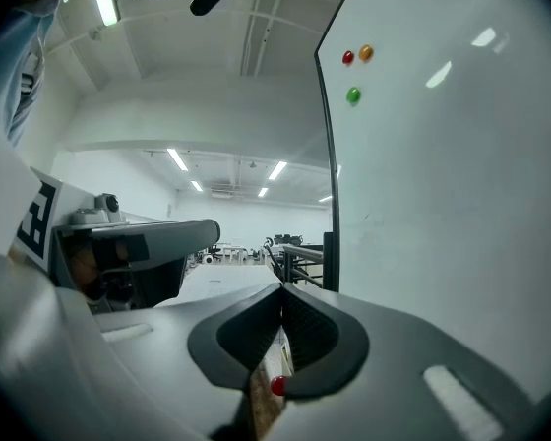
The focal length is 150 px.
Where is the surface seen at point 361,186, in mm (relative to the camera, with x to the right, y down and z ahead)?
(124, -49, 190)

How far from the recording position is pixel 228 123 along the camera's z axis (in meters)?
1.632

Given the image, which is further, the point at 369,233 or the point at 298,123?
the point at 298,123

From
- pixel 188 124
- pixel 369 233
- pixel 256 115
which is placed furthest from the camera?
pixel 256 115

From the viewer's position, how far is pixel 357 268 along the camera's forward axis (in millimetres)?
196

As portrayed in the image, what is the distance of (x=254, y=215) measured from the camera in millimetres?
5313

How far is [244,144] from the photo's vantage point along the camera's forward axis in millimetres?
1691

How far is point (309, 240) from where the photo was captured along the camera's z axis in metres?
5.563

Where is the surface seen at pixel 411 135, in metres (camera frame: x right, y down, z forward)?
(0.141, -0.088, 0.103)

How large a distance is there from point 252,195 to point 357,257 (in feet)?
17.135

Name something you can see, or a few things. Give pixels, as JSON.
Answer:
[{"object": "red knob", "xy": [279, 384]}]

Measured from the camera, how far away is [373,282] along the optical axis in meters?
0.163

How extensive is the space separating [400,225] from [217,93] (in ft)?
8.035

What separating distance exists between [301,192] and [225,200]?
9.177ft

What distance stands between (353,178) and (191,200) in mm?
6336

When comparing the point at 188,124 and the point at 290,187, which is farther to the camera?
the point at 290,187

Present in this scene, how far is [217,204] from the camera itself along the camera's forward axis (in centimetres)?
532.3

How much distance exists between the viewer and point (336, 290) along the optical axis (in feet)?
0.800
